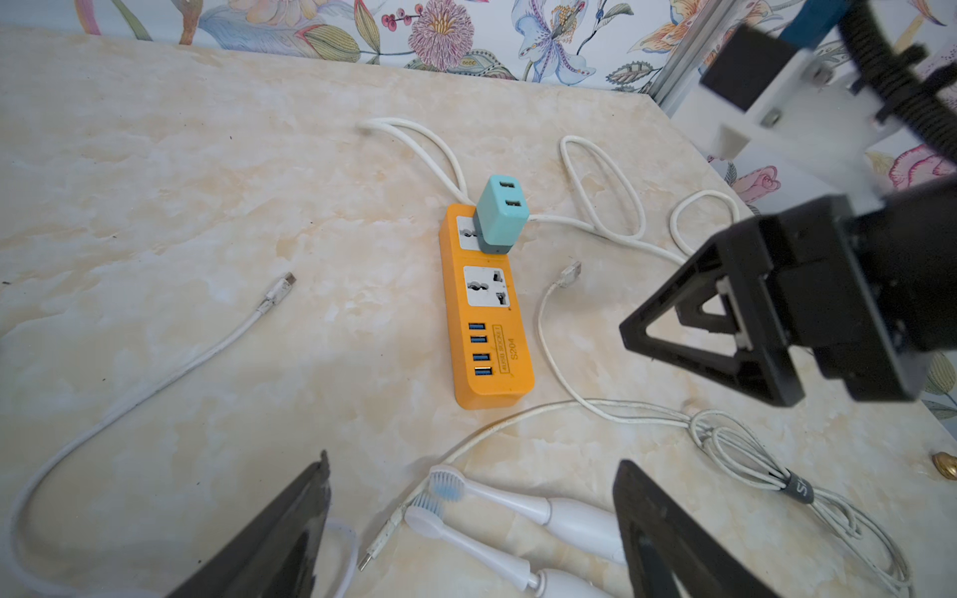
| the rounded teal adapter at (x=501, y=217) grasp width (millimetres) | 44 |
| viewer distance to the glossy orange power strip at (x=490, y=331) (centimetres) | 23.8 |
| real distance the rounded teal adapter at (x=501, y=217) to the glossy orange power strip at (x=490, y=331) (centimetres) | 7.8 |
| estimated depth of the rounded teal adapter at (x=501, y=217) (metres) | 0.244 |
